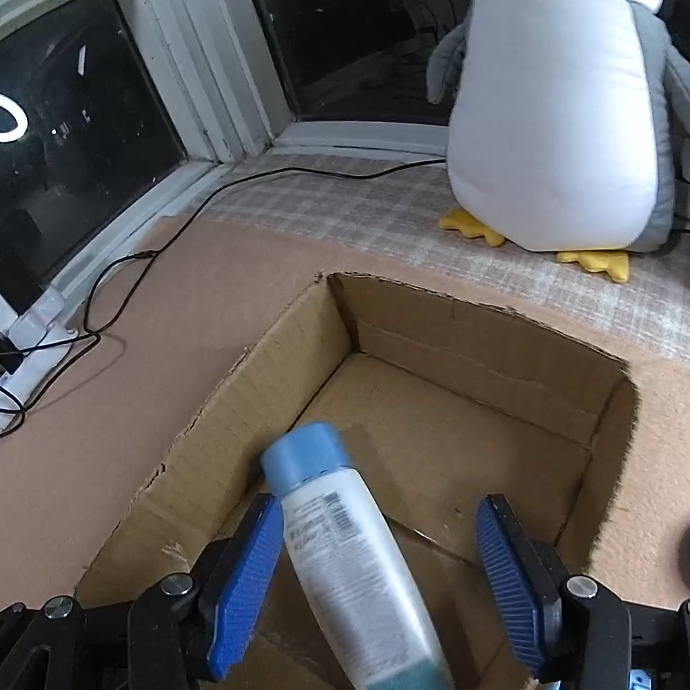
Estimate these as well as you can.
Operator: What's your best estimate of how long the light-blue cap near column 313, row 450 is? Report lengths in millimetres.
Robot: 41mm
Operator: Which of the white lotion bottle and the light-blue cap near column 313, row 450 is at the greater distance from the camera?
Robot: the light-blue cap
Operator: how far between the light-blue cap near column 313, row 450 and the white lotion bottle near column 370, row 612
Report lengths in millimetres.
Robot: 81mm
